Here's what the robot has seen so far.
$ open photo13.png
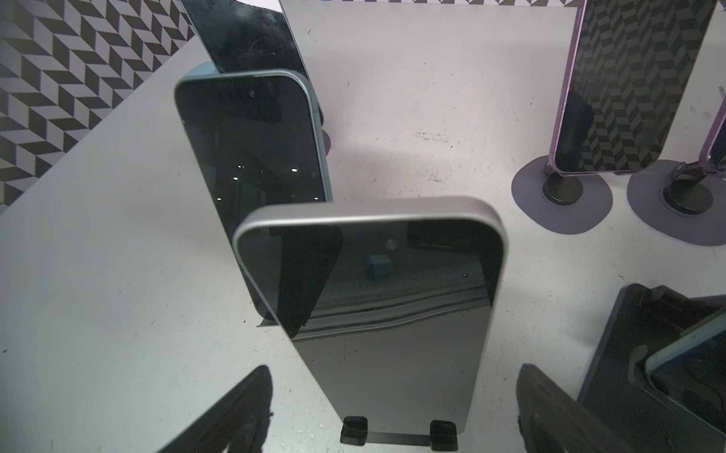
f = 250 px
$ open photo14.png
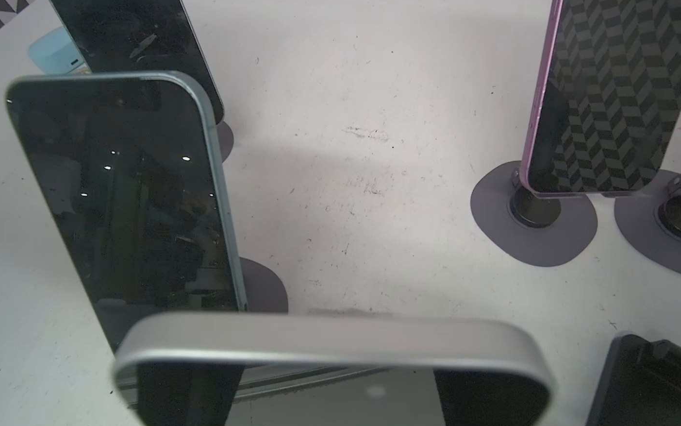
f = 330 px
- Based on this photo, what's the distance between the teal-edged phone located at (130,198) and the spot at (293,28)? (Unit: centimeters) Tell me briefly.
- Straight line: 34.2 centimetres.
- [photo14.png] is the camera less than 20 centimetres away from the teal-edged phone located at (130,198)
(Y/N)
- Y
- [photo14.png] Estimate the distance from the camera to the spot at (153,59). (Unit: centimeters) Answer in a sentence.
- I'd say 21.6 centimetres.
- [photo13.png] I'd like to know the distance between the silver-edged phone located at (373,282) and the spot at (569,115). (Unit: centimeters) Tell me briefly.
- Looks like 17.5 centimetres.
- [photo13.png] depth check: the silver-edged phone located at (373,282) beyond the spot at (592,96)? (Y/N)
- N
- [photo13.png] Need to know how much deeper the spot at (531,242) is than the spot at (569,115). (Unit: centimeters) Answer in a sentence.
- I'd say 5.8 centimetres.
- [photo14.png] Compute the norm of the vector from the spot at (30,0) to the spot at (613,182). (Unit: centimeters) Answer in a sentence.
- My estimate is 74.5 centimetres.
